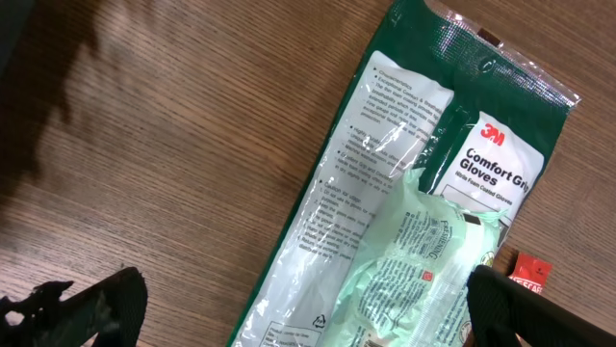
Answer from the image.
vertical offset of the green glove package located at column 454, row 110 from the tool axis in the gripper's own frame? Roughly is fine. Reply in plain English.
I'd say 1 in up.

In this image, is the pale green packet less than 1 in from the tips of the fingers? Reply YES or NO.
NO.

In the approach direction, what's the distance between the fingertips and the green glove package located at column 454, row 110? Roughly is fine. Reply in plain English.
Close to 4 in.

